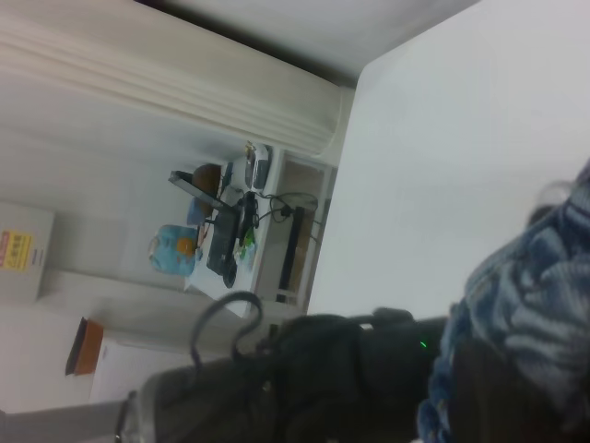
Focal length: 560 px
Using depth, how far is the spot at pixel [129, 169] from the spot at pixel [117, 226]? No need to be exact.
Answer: about 0.3 metres
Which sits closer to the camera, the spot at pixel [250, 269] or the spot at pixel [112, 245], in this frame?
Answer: the spot at pixel [250, 269]
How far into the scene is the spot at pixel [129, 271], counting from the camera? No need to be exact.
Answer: about 3.1 metres
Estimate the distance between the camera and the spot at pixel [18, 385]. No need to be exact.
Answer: about 3.0 metres
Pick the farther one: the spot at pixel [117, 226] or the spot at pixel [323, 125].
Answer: the spot at pixel [117, 226]
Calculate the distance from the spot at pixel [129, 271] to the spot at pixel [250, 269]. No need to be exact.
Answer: about 1.5 metres
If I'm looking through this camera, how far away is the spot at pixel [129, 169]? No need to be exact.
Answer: about 3.0 metres
